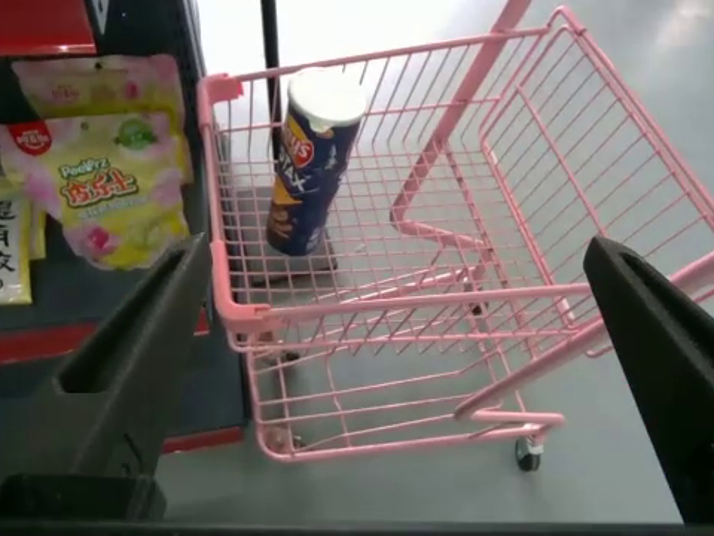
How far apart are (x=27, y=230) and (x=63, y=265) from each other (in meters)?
0.064

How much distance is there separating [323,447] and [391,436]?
0.149 m

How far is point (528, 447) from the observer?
102.3cm

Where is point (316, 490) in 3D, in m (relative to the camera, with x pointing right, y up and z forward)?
(-0.083, -0.451, 0.990)

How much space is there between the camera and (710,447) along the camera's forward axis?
0.077 meters

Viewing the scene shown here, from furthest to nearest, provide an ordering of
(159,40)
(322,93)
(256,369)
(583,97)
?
1. (583,97)
2. (256,369)
3. (159,40)
4. (322,93)

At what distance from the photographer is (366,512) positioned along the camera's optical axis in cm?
98.1

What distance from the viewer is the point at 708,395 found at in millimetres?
77

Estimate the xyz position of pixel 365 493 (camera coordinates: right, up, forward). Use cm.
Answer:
(1.7, -46.3, 100.2)

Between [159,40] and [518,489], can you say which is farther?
[518,489]

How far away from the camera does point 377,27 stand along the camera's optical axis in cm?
196.7

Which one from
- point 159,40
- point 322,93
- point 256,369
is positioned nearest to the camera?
point 322,93

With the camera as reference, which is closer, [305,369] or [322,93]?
[322,93]

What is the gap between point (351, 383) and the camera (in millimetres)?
1087

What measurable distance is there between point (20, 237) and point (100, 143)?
201mm

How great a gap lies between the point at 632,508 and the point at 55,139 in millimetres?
1255

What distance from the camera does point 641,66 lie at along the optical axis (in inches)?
79.97

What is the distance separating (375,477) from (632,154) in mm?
1358

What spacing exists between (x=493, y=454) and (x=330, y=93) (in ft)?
3.074

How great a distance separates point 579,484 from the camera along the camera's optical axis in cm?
107.3

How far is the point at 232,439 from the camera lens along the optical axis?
0.952 metres

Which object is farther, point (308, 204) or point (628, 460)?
point (628, 460)

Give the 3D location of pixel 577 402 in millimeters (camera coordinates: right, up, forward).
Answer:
(532, -324, 1173)
